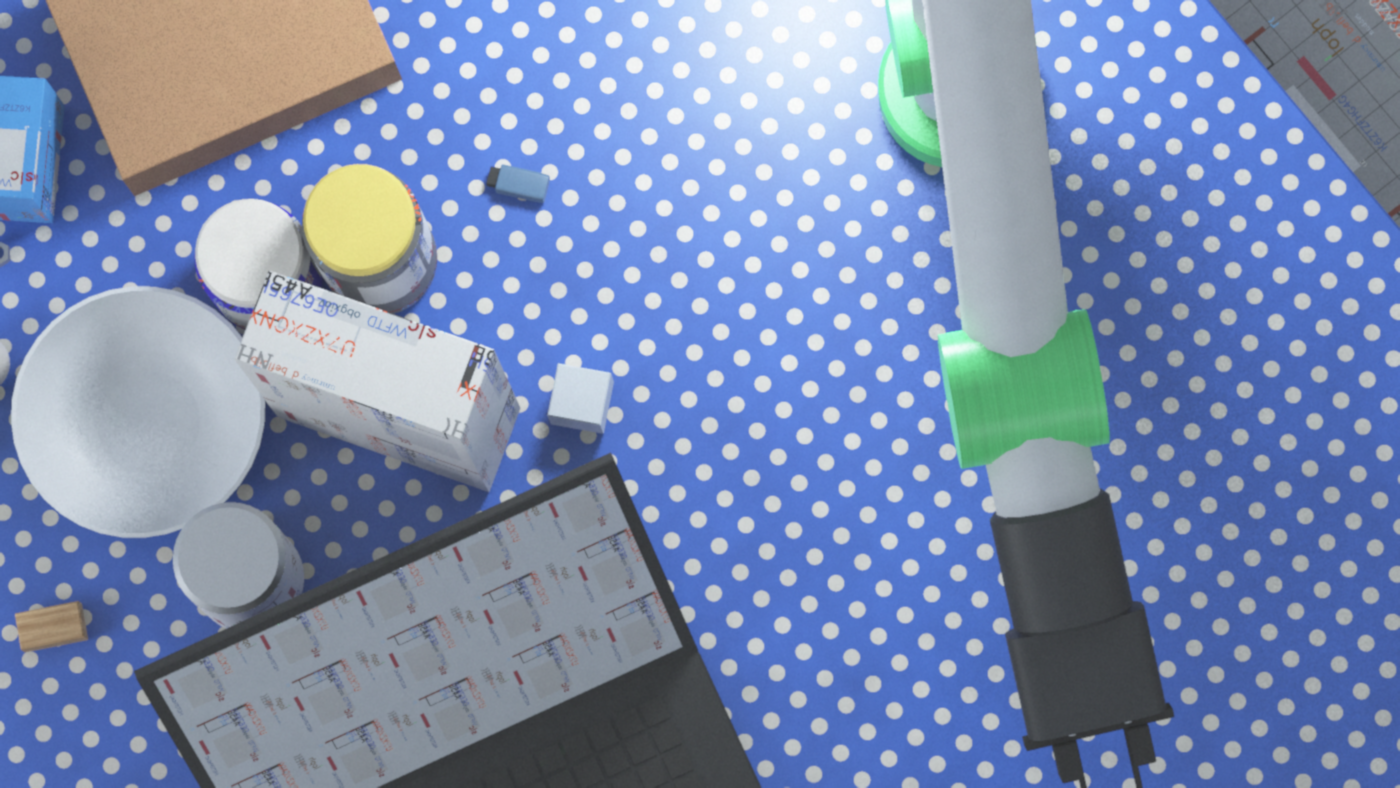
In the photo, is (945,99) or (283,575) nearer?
(945,99)

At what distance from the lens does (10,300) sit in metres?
3.320

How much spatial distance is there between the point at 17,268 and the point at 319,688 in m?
0.395

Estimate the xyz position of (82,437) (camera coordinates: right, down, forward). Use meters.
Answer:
(-0.419, 0.030, 3.296)

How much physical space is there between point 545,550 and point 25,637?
382 mm

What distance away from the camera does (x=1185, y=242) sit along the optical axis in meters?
3.294

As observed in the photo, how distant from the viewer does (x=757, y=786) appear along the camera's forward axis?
10.601 feet

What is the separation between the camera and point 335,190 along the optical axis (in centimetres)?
317.8

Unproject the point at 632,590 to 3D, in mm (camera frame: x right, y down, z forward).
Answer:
(-44, 129, 3187)

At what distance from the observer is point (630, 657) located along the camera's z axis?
3.230 m

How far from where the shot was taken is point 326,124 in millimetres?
3332

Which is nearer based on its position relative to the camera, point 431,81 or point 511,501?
point 511,501

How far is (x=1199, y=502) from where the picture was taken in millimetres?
3264

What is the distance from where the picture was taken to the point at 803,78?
3324 millimetres

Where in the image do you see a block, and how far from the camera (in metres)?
(51,626), 3.263 metres

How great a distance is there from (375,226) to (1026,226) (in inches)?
20.94

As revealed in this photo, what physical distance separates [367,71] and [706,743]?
508 millimetres
